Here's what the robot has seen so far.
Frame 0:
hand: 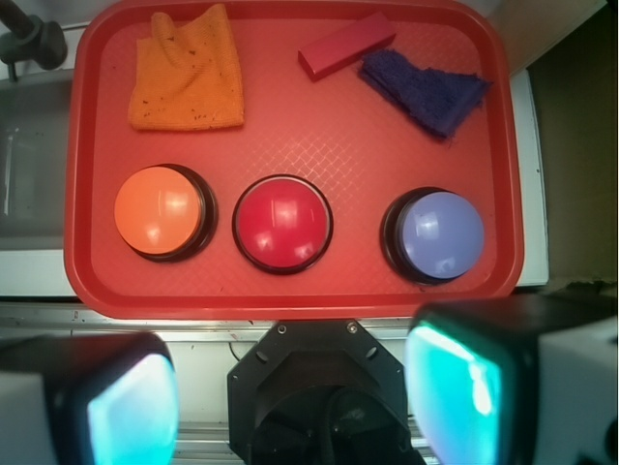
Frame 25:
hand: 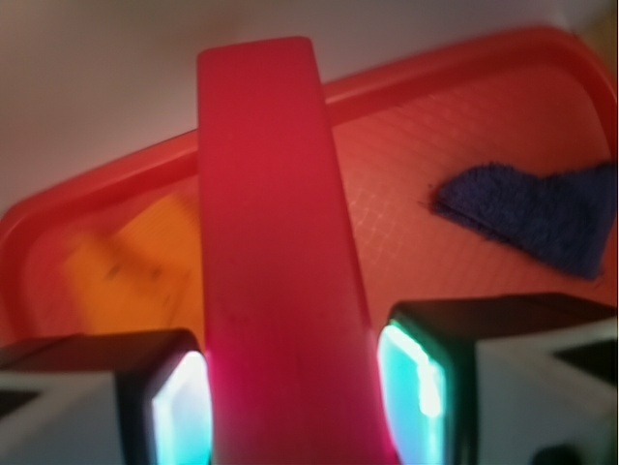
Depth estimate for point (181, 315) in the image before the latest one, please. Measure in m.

Point (181, 315) in the image before the latest one sits about 0.268 m away.

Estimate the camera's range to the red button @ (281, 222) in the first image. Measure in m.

It's about 0.256 m away.

